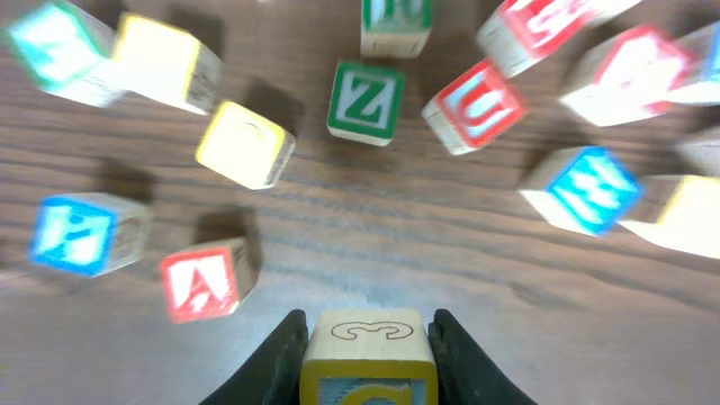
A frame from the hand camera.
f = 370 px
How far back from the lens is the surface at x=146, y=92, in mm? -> 158mm
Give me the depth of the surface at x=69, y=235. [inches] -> 6.3in
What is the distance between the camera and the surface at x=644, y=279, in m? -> 0.199m
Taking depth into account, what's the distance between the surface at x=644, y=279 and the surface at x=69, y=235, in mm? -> 288mm
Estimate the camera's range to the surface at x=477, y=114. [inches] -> 6.3in
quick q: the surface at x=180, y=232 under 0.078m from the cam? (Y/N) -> N
